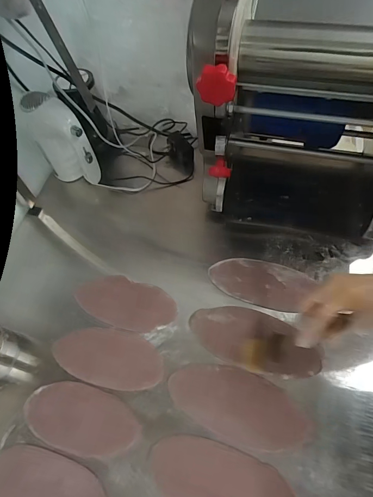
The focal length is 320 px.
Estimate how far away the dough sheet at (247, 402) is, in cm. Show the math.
Endpoints: (172, 374), (304, 440)
Real span ≈ 21.7 cm
Span in pixels = √((304 − 172)² + (440 − 374)²) = 148 px
Distance = focal length × real span ÷ span in pixels = 320 × 21.7 ÷ 148 = 46.9 cm
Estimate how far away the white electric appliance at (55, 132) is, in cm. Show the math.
Endpoints: (35, 91), (92, 183)
Real span ≈ 22.2 cm
Span in pixels = √((92 − 35)² + (183 − 91)²) = 108 px
Distance = focal length × real span ÷ span in pixels = 320 × 22.2 ÷ 108 = 65.8 cm
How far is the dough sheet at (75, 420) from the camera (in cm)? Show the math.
Endpoints: (26, 400), (136, 441)
Real span ≈ 17.1 cm
Span in pixels = √((136 − 26)² + (441 − 400)²) = 117 px
Distance = focal length × real span ÷ span in pixels = 320 × 17.1 ÷ 117 = 46.8 cm
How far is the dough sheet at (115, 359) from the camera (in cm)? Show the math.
Endpoints: (52, 345), (164, 371)
Real span ≈ 18.3 cm
Span in pixels = √((164 − 52)² + (371 − 345)²) = 115 px
Distance = focal length × real span ÷ span in pixels = 320 × 18.3 ÷ 115 = 50.9 cm
